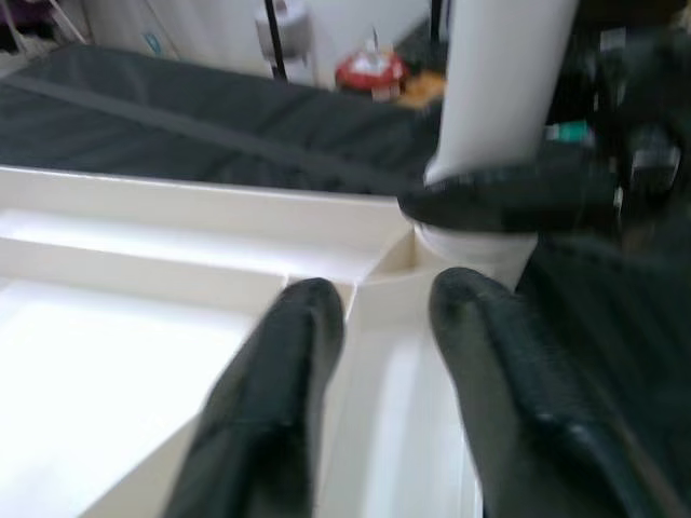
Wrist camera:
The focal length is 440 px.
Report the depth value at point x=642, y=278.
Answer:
25.1 centimeters.
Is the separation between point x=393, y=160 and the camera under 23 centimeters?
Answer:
Nope.
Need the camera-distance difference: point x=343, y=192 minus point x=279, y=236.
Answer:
5.5 centimeters.
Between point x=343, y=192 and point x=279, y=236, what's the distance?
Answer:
7.3 centimeters.
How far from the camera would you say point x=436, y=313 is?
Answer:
9.7 centimeters.
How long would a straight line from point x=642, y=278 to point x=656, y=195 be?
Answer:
14.7 centimeters.
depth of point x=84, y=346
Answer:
23.7 centimeters.
